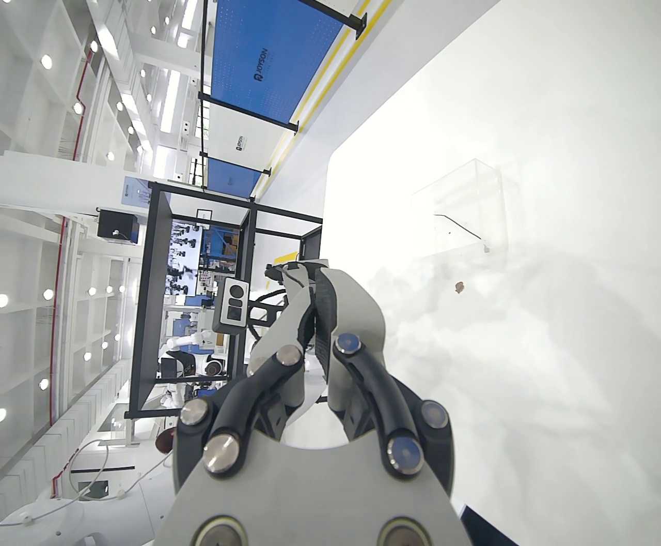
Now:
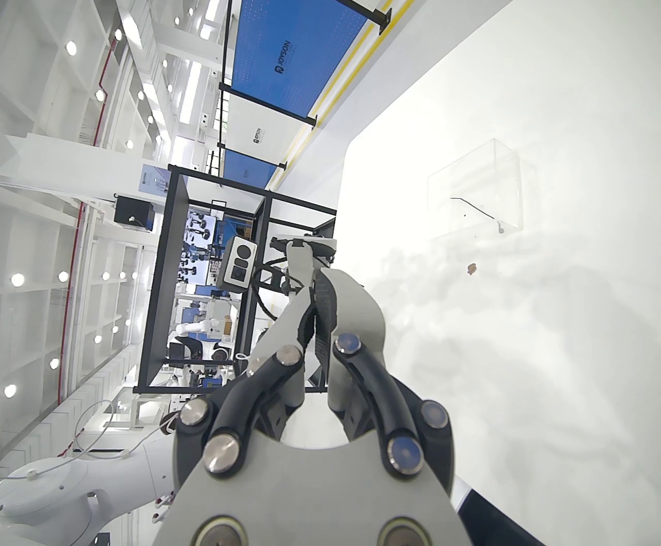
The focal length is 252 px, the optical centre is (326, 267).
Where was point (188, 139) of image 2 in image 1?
[170, 148]
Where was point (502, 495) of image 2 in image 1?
[499, 513]
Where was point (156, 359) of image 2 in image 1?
[146, 379]
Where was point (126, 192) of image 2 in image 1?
[108, 206]
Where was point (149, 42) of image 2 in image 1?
[126, 53]
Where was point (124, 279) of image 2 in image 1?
[111, 293]
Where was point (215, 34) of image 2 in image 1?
[192, 42]
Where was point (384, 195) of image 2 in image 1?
[370, 208]
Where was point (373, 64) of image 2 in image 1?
[353, 68]
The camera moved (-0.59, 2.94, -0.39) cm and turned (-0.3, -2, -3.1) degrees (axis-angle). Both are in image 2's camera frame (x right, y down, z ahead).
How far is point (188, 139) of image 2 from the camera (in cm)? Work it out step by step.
Match in image 1: (170, 148)
Lens distortion: small
With the camera's turn undone = (170, 148) rotated by (0.3, 2, 3.1) degrees = (188, 141)
Shift in y = 141 - 139 = 2 px, too small to triangulate
Depth ~ 448.5 cm
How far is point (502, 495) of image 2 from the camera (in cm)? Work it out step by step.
Match in image 1: (499, 513)
Lens distortion: too large to triangulate
Depth ~ 22.7 cm
